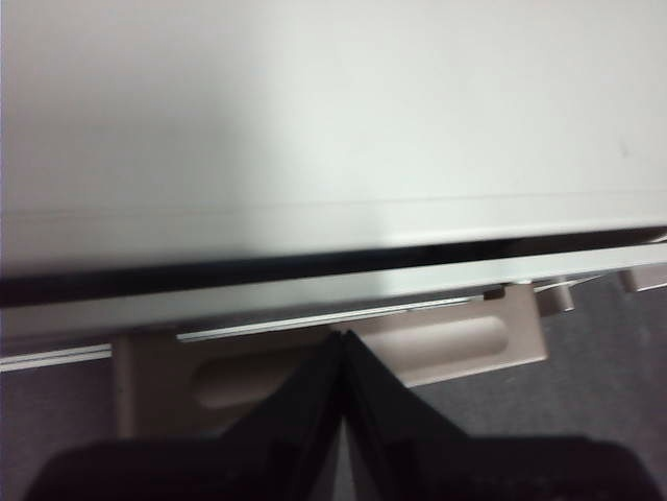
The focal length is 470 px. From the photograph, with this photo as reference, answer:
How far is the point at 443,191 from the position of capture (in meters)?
0.142

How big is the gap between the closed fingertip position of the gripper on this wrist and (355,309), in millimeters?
12

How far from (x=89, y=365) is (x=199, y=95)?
0.217m

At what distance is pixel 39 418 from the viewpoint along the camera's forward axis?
0.265m

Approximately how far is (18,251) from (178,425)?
58mm

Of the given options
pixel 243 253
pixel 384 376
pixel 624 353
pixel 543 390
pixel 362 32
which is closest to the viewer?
pixel 384 376

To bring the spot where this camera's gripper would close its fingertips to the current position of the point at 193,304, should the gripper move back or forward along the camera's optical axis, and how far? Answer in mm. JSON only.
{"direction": "back", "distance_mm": 20}

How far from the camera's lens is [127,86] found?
0.123 meters

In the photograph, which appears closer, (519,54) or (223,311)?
(223,311)

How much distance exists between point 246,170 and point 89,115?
0.040 m

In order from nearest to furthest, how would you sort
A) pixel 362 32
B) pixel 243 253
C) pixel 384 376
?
pixel 384 376 → pixel 243 253 → pixel 362 32

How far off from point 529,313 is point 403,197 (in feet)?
0.206

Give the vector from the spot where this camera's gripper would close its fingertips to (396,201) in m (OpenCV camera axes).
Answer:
(0.016, -0.041, 0.005)

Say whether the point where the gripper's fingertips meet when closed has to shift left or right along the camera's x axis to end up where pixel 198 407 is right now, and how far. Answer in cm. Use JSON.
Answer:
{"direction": "left", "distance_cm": 3.8}

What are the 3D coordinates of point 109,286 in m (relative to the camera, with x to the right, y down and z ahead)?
(-0.058, 0.009, 0.119)

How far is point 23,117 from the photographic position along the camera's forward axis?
0.377ft

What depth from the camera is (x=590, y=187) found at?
158mm

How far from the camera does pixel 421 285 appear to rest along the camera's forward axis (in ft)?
0.429

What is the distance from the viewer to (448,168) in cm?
14.5

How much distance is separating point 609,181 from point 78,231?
0.529ft

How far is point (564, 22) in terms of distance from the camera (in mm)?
171

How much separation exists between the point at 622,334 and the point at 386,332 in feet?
1.164

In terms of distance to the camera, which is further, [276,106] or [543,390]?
[543,390]

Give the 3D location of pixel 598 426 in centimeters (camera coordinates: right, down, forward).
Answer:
(20.3, 13.8, 37.5)

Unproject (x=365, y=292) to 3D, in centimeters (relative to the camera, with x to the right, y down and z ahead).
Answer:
(0.6, 1.1, 12.5)

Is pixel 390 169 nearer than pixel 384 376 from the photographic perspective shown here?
No

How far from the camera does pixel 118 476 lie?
53 mm
